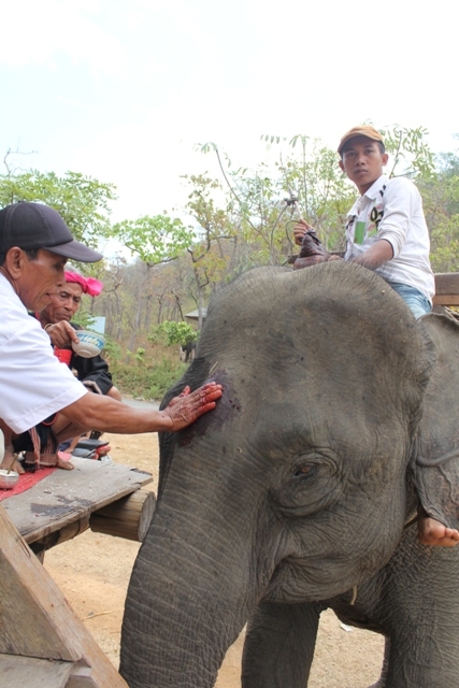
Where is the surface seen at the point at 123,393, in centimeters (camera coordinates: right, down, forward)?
(-278, 130, 1872)

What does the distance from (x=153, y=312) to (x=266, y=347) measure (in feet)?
123

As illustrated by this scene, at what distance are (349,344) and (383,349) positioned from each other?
0.37ft

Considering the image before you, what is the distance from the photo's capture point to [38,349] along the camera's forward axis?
7.31ft

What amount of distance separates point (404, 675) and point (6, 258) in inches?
83.6

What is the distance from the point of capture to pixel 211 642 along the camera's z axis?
2.02m

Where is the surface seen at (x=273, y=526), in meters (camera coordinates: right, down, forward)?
(0.14, 0.57, 2.23)

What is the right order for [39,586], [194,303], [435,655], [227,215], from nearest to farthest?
1. [39,586]
2. [435,655]
3. [227,215]
4. [194,303]

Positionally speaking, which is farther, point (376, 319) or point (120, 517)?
point (120, 517)

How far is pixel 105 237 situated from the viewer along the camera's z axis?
1941cm

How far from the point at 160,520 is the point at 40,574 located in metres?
0.68

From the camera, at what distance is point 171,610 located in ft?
6.45

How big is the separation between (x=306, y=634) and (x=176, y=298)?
78.6 feet

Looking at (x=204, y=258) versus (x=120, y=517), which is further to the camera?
(x=204, y=258)

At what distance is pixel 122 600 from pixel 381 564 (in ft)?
11.2

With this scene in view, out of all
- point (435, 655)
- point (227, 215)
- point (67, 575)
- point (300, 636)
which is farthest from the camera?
point (227, 215)

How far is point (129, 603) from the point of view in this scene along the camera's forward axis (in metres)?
2.01

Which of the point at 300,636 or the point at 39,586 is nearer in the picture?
the point at 39,586

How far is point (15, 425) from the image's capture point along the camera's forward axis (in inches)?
86.1

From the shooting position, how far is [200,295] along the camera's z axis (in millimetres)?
21328

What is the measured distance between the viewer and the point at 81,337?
4031 mm

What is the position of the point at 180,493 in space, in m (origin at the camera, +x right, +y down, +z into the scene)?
(-0.15, 0.45, 2.14)

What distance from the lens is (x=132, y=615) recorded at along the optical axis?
1986 mm
